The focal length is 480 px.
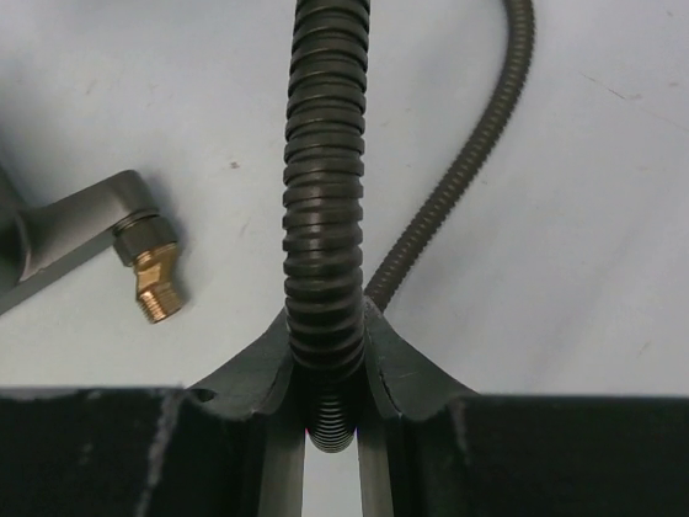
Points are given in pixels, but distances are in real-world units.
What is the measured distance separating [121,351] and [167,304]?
0.05m

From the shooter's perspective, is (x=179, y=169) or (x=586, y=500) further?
(x=179, y=169)

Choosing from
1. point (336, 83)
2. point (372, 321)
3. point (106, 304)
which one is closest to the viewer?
point (336, 83)

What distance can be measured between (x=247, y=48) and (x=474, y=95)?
0.13 metres

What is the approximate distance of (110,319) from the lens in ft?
0.87

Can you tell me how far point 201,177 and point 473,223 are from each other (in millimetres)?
150

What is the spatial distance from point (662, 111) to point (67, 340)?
1.114 ft

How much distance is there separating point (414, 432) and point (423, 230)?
204 mm

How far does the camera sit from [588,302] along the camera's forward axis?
0.777ft

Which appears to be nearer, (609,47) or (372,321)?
(372,321)

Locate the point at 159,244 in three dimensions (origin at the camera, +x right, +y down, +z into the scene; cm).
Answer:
(-9.3, -0.7, 24.1)

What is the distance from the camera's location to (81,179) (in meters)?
0.28

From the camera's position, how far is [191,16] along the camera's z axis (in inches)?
10.99

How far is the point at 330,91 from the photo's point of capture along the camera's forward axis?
85mm

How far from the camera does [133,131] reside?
0.28 metres

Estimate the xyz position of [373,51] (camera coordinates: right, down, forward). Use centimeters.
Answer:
(1.6, -11.5, 26.4)

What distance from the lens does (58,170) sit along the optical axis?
0.912ft

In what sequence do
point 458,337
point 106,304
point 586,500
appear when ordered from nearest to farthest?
1. point 586,500
2. point 458,337
3. point 106,304

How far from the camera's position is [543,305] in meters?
0.24

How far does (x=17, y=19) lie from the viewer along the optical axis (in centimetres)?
29.3

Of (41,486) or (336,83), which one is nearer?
(41,486)

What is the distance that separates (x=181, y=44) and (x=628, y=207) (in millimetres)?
260

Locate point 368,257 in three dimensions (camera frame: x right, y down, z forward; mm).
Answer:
(12, 0, 251)
